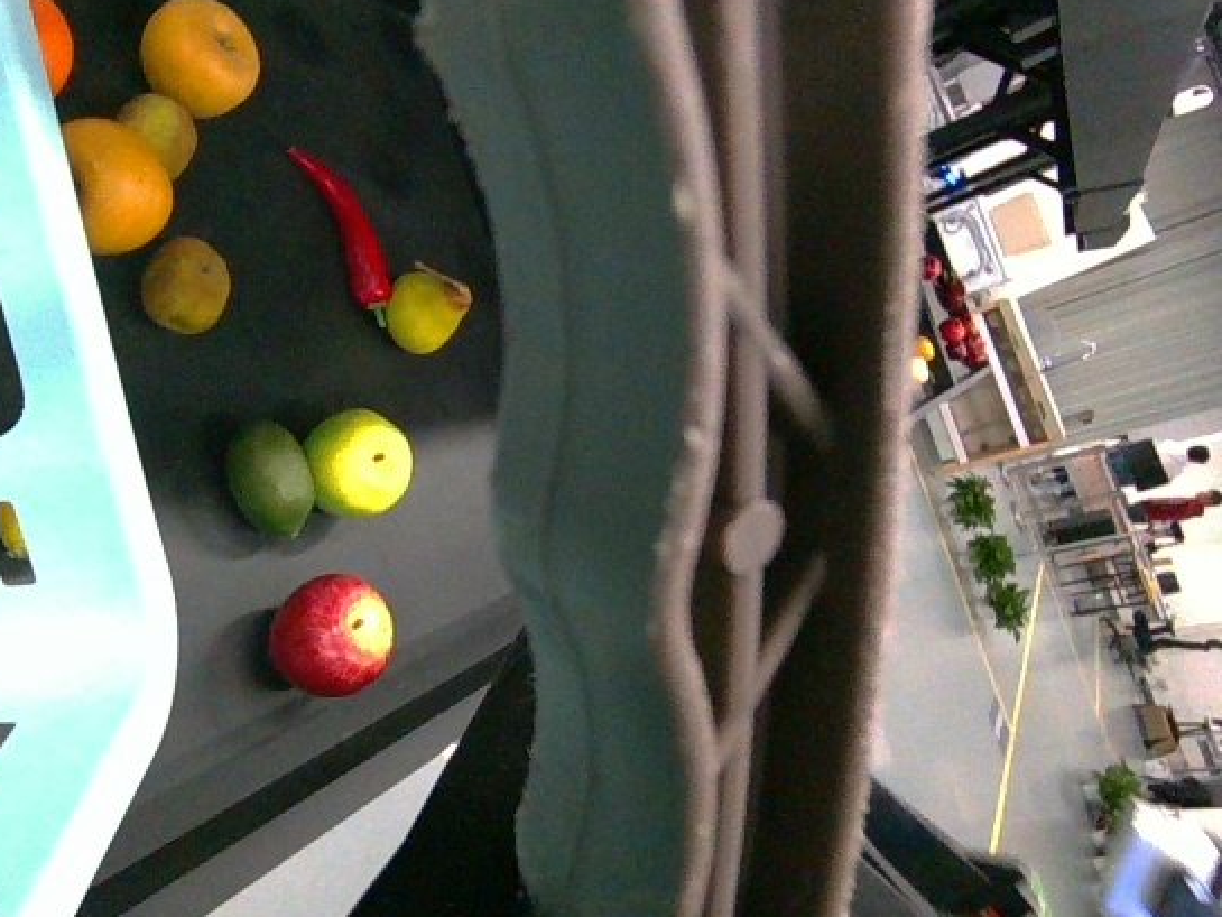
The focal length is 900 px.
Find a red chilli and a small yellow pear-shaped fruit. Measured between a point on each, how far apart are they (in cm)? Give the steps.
Red chilli: pixel (366, 265), depth ≈ 73.0 cm
Small yellow pear-shaped fruit: pixel (427, 308), depth ≈ 72.7 cm
Offset in the image plane ≈ 6.1 cm
Depth offset = 73.0 - 72.7 = 0.3 cm
Total distance = sqrt(offset in the image plane^2 + depth offset^2) = sqrt(6.1^2 + 0.3^2) = 6.1 cm
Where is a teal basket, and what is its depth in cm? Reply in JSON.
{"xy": [39, 662], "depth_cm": 22.4}
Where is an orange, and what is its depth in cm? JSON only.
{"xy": [198, 45], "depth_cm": 61.3}
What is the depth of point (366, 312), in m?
0.750
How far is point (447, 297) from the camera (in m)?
0.733
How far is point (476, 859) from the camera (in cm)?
6.6
